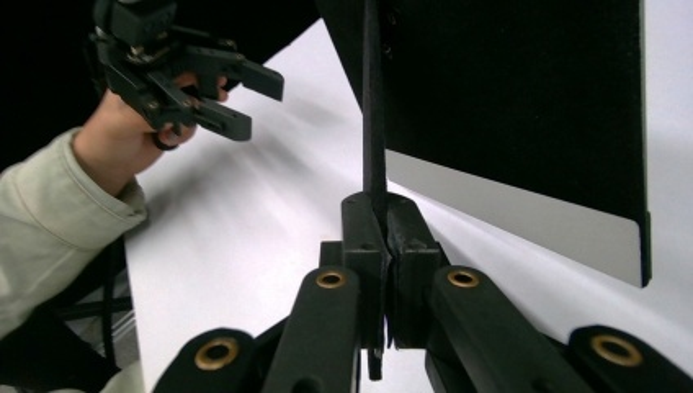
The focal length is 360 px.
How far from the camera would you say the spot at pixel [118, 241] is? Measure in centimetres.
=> 38.4 cm.
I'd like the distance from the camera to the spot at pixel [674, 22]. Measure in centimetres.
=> About 25.5 cm from the camera.
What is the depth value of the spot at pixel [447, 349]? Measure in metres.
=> I'd estimate 0.071 m.
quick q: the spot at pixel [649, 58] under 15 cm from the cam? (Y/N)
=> N
